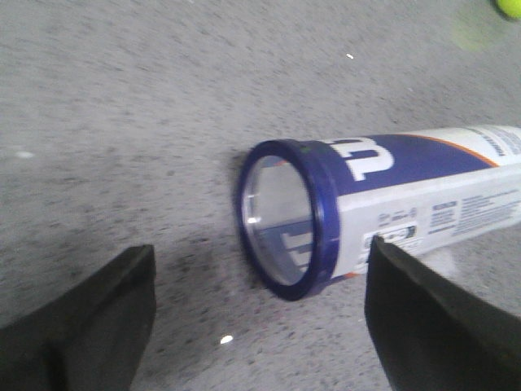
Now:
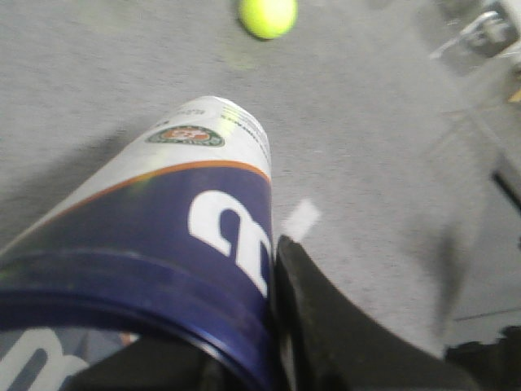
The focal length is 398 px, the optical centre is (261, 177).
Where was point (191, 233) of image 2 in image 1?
moved
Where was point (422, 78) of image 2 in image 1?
out of view
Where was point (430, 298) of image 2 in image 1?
out of view
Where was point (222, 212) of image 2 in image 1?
moved
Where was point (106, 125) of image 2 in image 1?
[345, 26]
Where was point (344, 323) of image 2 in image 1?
on the gripper
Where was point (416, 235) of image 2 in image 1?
out of view
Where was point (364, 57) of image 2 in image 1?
out of view
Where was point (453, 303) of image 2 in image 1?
out of view
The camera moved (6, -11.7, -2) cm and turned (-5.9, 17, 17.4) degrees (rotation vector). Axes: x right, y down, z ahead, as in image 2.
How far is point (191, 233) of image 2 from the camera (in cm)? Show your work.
In image 1: it moved, so can't triangulate
Depth by eye ≈ 9.0 cm
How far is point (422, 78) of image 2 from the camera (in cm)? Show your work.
In image 1: out of view, so can't triangulate
Depth by eye ≈ 76.4 cm
